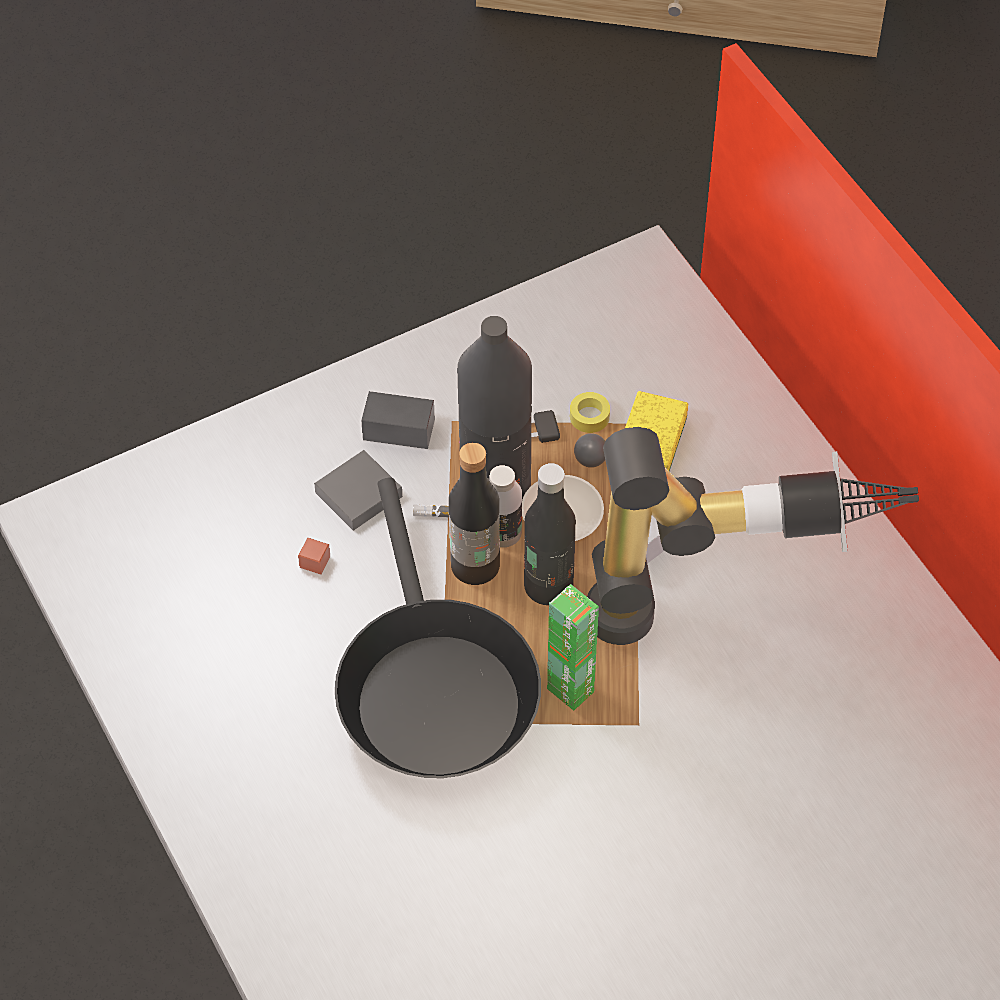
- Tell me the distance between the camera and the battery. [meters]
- 2.92 meters
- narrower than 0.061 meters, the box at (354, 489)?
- no
